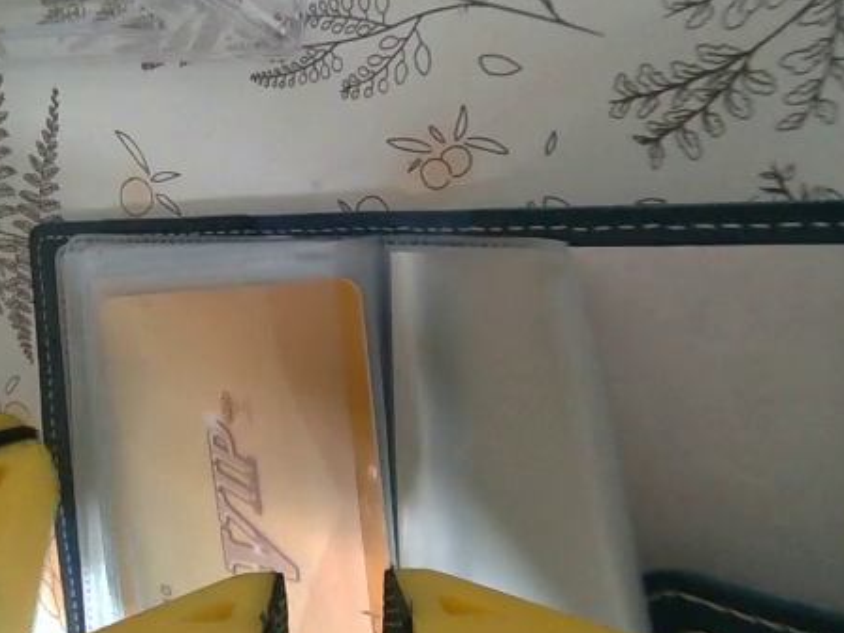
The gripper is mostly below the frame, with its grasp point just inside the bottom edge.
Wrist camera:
How far past the fingertips, in the pointing direction, is the VIP card at pixel (x=228, y=439)? [mm] Number only.
=> 41
what's the side-to-side gap from the fingers to the VIP card at pixel (x=228, y=439)
[mm]
=> 18 to the left
